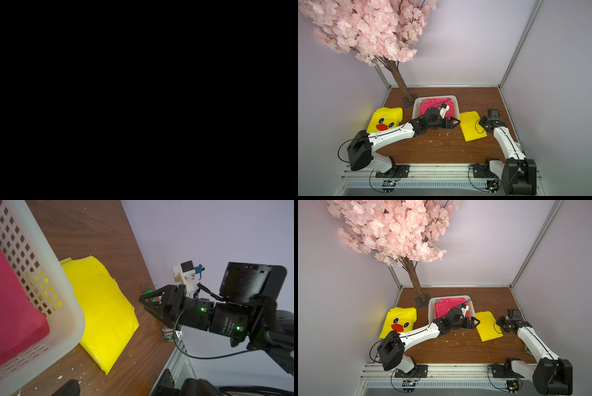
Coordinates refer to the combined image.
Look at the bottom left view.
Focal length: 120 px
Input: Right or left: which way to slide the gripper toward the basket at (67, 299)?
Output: Left
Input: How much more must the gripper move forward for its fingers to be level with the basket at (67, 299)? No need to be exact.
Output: Approx. 0.08 m
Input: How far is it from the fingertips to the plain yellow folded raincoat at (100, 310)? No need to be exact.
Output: Approx. 0.23 m
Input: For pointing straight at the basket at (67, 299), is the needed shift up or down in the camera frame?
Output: Up
